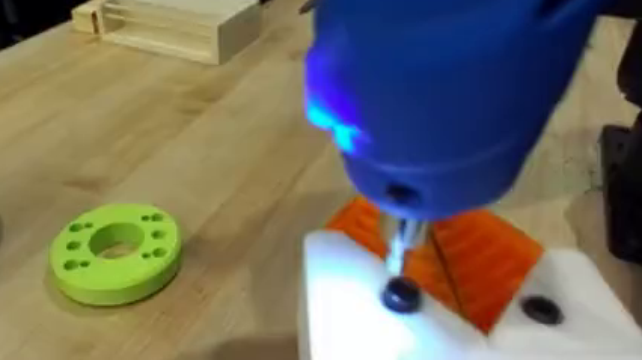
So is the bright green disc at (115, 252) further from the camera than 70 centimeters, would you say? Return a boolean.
False
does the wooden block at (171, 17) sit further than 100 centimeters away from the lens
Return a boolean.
False
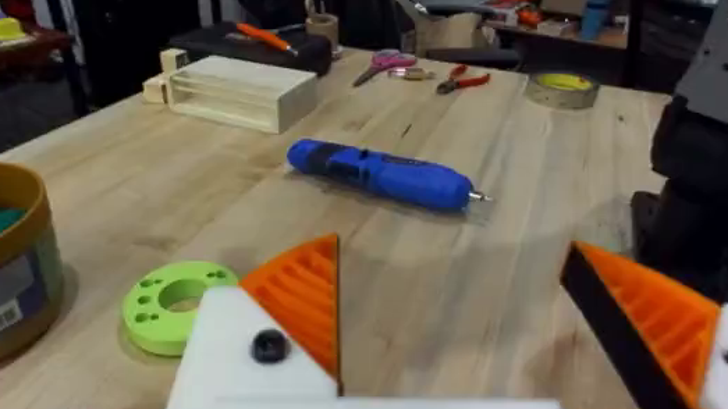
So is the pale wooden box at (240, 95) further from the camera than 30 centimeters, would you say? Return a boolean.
True
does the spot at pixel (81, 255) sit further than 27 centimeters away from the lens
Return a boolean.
True
